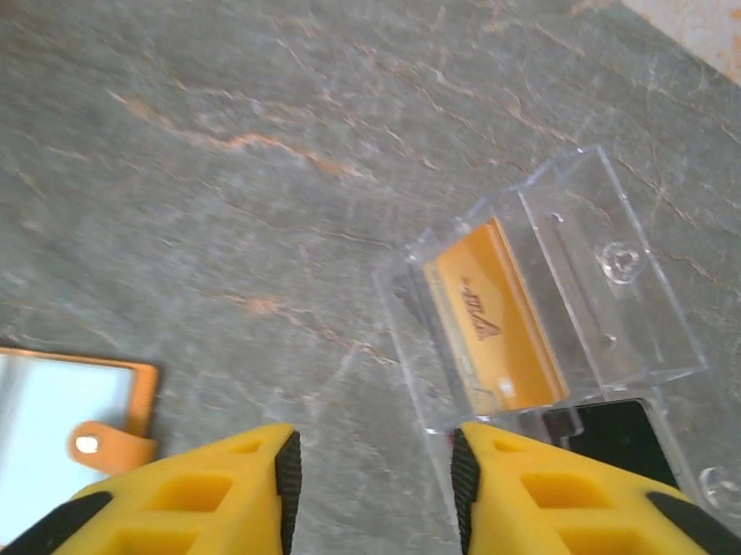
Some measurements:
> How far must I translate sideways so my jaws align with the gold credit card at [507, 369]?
Maybe 58 millimetres to the right.
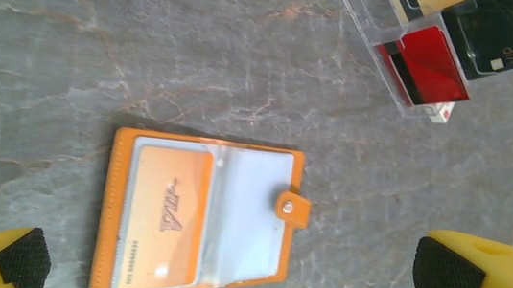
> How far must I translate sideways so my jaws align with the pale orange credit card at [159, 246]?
Maybe 43 millimetres to the left.
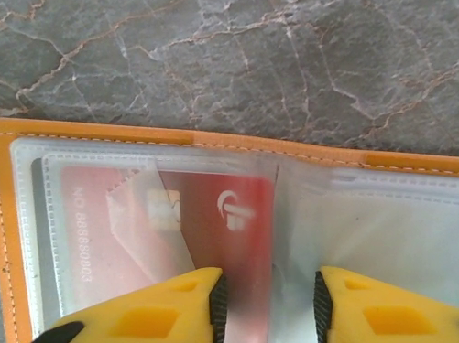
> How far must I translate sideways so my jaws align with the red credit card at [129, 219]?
Maybe 36 millimetres to the left.
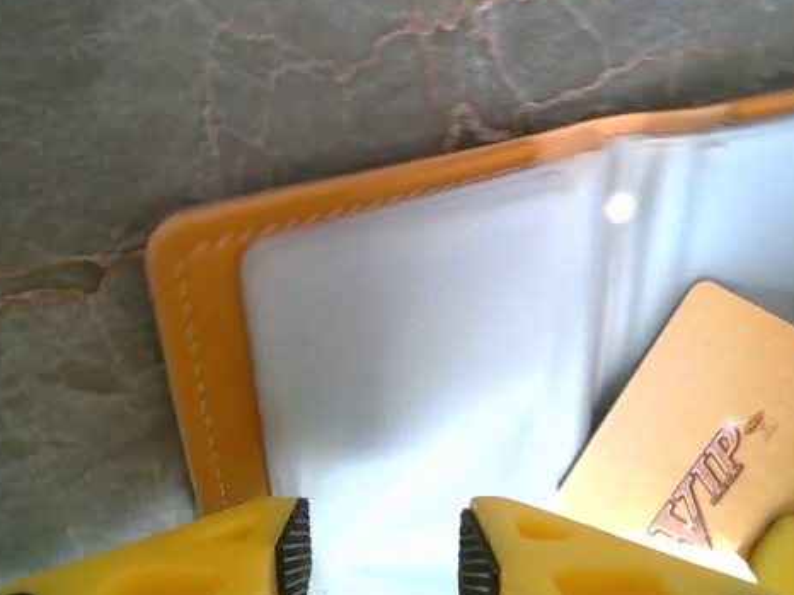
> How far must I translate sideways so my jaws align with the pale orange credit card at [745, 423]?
Maybe 71 millimetres to the right.
